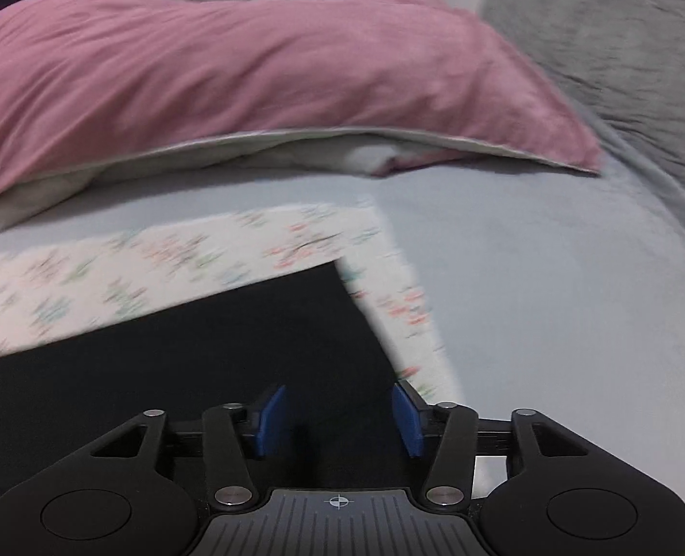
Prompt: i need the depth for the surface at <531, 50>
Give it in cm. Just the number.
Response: 68.9

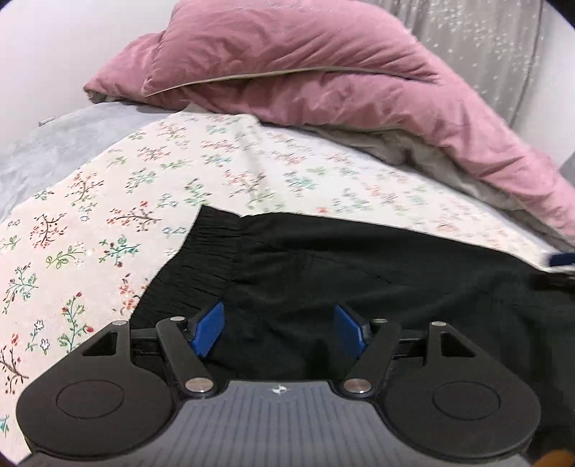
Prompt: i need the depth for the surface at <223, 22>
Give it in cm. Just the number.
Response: 43.8

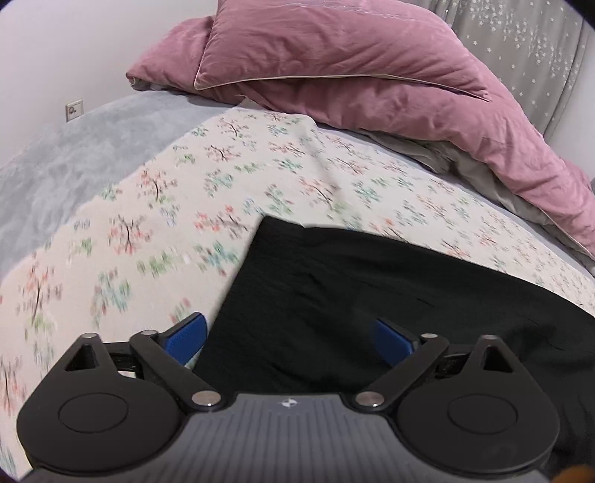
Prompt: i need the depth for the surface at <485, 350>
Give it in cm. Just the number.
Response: 7.5

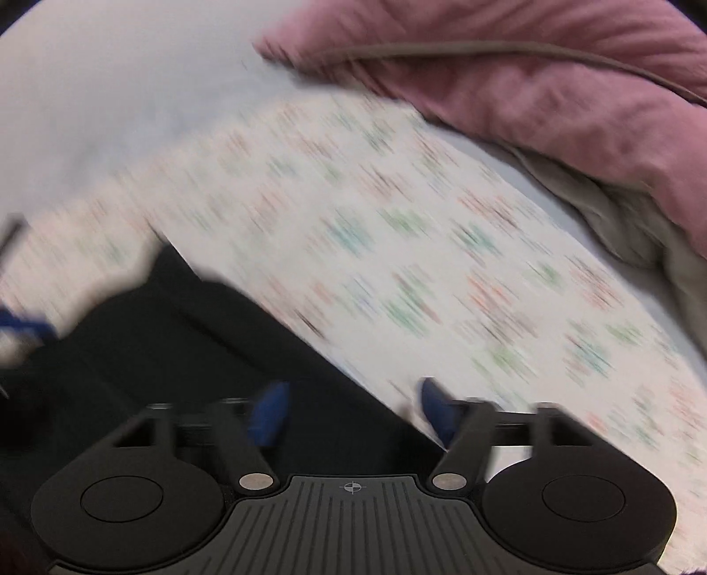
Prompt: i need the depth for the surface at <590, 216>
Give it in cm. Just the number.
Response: 25.8

